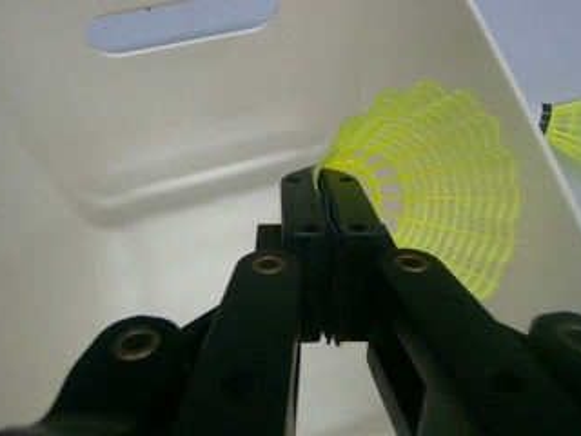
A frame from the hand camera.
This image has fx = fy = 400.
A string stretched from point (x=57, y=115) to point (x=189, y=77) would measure 66 mm.
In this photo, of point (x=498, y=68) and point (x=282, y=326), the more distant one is point (x=498, y=68).
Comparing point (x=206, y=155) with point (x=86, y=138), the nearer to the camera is point (x=86, y=138).
